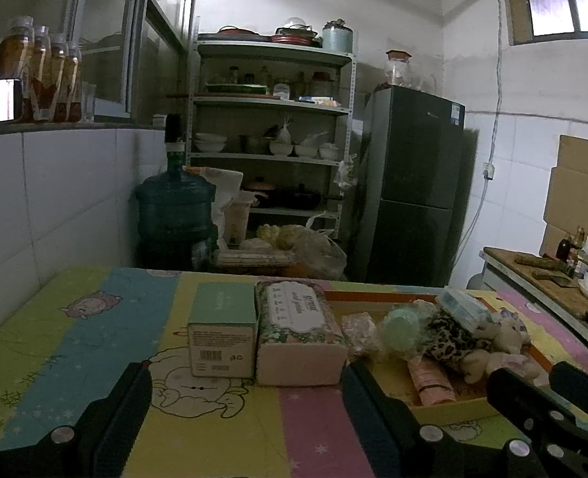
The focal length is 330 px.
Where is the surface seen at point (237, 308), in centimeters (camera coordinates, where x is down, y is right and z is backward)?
(6.8, -5.5, -31.4)

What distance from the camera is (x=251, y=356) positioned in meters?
0.298

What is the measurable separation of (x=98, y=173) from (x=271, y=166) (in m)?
1.590

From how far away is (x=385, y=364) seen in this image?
349 millimetres

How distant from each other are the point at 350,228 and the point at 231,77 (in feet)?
4.450

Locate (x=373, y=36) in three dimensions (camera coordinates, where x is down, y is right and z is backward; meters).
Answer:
(-1.567, 0.659, -2.147)

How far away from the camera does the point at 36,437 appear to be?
6.87 inches

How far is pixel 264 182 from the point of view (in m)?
2.210

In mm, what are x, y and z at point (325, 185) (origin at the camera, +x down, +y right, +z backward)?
(-375, 229, -2303)

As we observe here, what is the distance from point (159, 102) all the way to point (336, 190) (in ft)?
4.039

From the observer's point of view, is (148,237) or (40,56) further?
(148,237)

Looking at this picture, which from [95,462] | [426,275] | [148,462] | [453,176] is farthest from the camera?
[426,275]

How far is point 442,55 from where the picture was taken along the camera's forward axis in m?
2.249

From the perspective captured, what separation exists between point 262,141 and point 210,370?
1.911m

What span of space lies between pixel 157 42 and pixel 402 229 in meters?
1.797

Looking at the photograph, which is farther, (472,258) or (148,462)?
(472,258)

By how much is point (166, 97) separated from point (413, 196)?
1595 millimetres

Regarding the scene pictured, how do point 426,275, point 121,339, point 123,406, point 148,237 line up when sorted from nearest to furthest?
1. point 123,406
2. point 121,339
3. point 148,237
4. point 426,275

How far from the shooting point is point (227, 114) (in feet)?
6.841

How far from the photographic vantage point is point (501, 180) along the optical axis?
5.825 feet

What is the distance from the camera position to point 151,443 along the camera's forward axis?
0.209 meters

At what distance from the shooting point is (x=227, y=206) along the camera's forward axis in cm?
144.1

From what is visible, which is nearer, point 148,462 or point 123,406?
point 123,406
